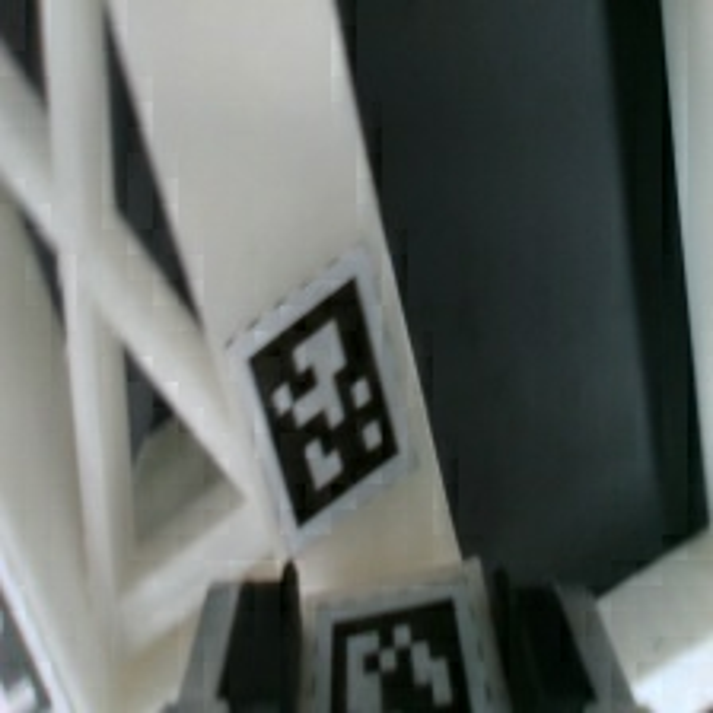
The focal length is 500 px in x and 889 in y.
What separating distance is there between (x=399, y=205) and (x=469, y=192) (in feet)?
0.083

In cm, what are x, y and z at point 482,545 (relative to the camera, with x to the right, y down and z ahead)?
(5.1, 4.6, 21.1)

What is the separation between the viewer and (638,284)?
0.627 ft

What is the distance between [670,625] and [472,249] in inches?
4.55

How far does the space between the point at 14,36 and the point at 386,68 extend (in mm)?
121

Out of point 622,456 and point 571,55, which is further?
point 622,456

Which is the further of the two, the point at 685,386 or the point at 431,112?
the point at 685,386

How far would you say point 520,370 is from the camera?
196mm

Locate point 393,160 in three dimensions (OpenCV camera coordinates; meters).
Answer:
(0.011, -0.038, 0.177)

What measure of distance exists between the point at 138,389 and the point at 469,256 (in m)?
0.124

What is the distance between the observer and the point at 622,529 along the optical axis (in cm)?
21.3

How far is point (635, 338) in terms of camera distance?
19.6cm

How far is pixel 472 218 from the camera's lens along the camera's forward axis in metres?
0.182

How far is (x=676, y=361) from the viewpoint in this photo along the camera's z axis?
0.198 metres

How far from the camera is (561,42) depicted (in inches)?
6.76

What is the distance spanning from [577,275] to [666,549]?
8.5cm

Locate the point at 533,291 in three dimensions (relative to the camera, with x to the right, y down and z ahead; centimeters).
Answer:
(6.4, -1.3, 18.9)

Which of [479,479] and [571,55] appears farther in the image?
[479,479]

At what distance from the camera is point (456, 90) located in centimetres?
17.3

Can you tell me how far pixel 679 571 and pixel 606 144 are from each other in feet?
0.351

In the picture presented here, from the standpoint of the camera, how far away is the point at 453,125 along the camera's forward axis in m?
0.175
